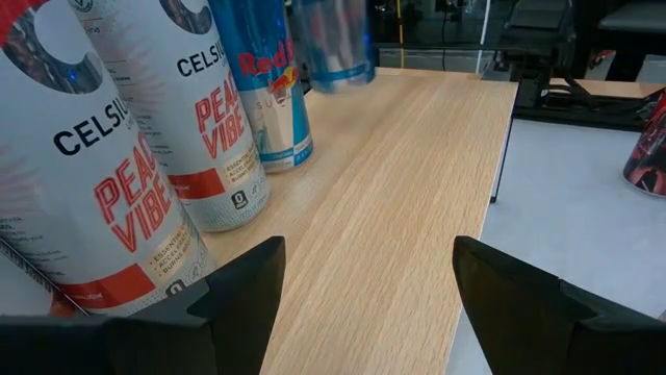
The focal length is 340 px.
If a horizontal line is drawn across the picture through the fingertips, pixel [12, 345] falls below it.
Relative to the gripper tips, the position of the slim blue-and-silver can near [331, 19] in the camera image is higher.
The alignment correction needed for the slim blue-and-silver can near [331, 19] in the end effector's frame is 1.4 centimeters to the left and 8.6 centimeters up.
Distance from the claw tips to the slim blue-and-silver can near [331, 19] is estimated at 17.6 centimeters.
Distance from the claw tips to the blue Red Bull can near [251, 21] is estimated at 14.1 centimeters.
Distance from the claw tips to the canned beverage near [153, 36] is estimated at 11.7 centimeters.
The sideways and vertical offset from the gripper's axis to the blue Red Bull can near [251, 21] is 5.6 centimeters to the left and 7.9 centimeters up.
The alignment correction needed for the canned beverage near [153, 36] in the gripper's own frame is 8.3 centimeters to the left and 6.7 centimeters up.
